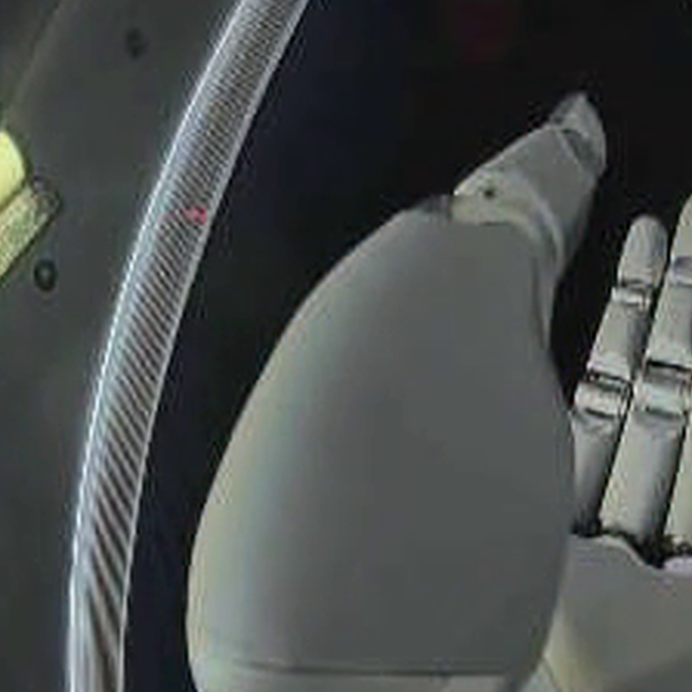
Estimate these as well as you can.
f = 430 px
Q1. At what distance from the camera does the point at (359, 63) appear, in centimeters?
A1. ~109 centimeters.

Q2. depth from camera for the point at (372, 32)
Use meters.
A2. ~1.10 meters.

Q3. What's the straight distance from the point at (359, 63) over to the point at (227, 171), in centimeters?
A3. ~59 centimeters.

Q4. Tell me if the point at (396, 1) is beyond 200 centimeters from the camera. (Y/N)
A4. N.

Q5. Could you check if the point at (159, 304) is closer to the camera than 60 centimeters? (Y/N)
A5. N.

